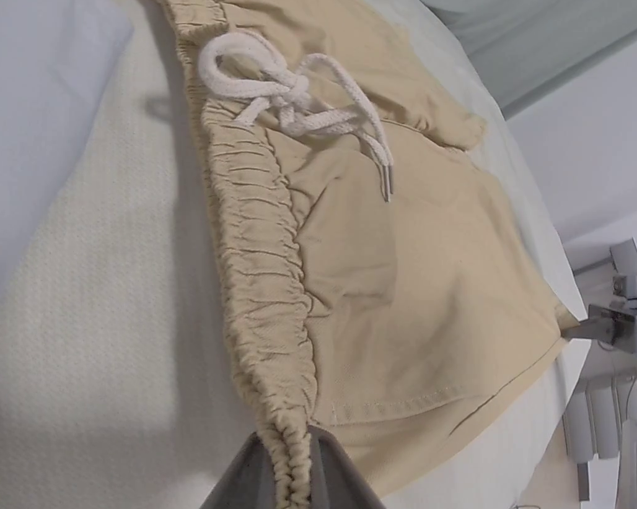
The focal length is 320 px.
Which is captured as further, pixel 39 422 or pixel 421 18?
pixel 421 18

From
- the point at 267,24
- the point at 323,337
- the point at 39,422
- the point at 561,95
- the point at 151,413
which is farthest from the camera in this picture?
the point at 561,95

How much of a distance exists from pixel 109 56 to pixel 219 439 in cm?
15.7

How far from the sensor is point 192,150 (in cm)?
13.0

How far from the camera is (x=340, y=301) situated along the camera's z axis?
4.75 inches

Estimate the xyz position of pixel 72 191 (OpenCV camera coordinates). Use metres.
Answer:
(-0.082, -0.022, 0.088)

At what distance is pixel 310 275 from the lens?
11.5 centimetres

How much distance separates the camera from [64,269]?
0.079m

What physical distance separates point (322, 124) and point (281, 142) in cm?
2.5

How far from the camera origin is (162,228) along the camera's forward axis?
106 millimetres

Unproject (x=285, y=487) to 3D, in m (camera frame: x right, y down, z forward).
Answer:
(-0.007, 0.055, 0.065)

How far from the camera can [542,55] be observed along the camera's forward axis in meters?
1.434

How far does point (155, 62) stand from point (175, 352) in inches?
5.53

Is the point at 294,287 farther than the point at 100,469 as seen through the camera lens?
Yes

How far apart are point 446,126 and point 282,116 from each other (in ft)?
0.787

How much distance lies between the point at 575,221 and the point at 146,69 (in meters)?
2.545

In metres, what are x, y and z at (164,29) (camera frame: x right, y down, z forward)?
(-0.084, -0.130, 0.148)

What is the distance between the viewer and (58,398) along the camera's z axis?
6.4cm

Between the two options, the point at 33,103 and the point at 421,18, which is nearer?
the point at 33,103

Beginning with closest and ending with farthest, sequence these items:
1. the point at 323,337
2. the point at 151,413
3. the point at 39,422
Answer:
1. the point at 39,422
2. the point at 151,413
3. the point at 323,337

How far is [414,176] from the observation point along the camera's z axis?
22.2 cm

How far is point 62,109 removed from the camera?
0.080m

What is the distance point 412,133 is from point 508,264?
0.172 metres
